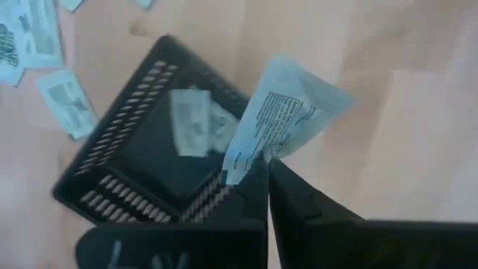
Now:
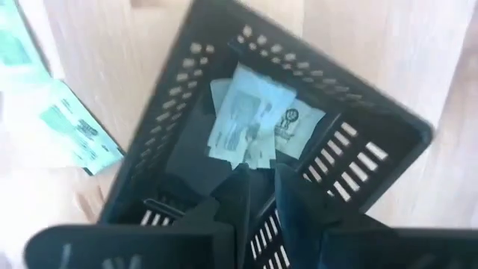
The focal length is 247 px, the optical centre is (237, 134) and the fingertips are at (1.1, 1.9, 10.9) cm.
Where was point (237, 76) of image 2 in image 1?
[190, 89]
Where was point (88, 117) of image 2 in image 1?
[83, 97]
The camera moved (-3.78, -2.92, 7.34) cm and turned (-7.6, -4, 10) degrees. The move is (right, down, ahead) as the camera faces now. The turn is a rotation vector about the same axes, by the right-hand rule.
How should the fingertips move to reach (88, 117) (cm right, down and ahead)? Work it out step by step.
In image 1: (83, 97)
Lens distortion: small
Without the rotation = (83, 97) rotated by (7.6, 4, -10) degrees = (96, 91)
Parallax in y = 91 − 117 = -26 px
Pixels from centre = 91 − 134 = -43 px
Depth = (focal length × move down − pixels from centre × move ahead) ÷ parallax = (247 × (-2.92) − (-43) × 7.34) ÷ (-26) = (-721.24 − (-315.62)) ÷ (-26) = -405.62 ÷ (-26) = 15.6 cm
Right of the camera = (x − centre x) × depth ÷ focal length = (88 − 237) × 15.6 ÷ 247 = -9.4 cm
Down from the camera = (y − centre y) × depth ÷ focal length = (117 − 134) × 15.6 ÷ 247 = -1.1 cm
Offset = (right, down, depth) − fingertips = (-9.4, -1.1, 15.6) − (1.1, 1.9, 10.9) = (-10.5, -3.0, 4.7) cm
Would the fingertips close on that exact spot? no
